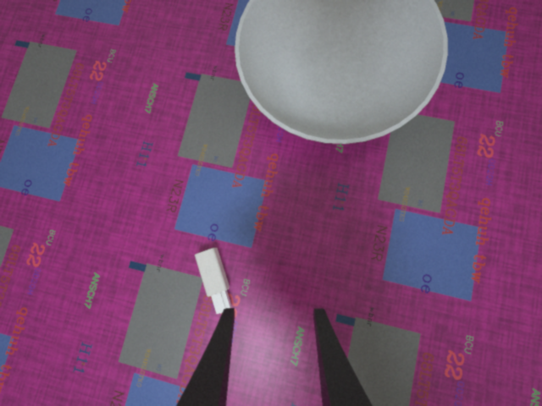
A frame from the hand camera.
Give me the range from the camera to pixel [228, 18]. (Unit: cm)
Around 27.3 cm.

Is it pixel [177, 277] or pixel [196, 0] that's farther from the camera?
Pixel [196, 0] is further away.

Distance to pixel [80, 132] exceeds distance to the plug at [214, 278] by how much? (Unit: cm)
4.0 cm, approximately.

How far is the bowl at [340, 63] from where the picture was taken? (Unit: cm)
The camera is 25.5 cm from the bowl at [340, 63].

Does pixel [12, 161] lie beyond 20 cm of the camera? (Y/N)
Y

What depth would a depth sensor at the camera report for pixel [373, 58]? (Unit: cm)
Around 25.3 cm.

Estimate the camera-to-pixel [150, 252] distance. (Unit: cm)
I'd estimate 24.5 cm.

